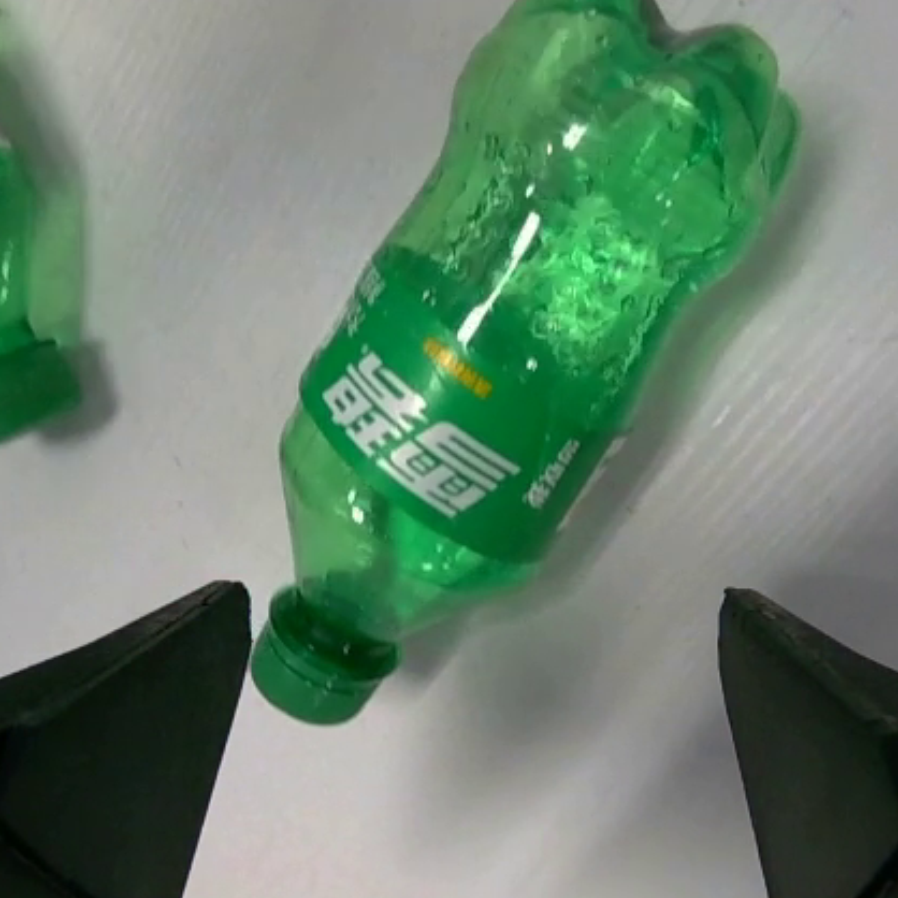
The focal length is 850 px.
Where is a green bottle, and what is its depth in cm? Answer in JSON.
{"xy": [619, 155], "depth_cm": 13.6}
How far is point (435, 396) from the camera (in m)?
0.14
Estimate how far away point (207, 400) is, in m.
0.22
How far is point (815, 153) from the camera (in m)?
0.18
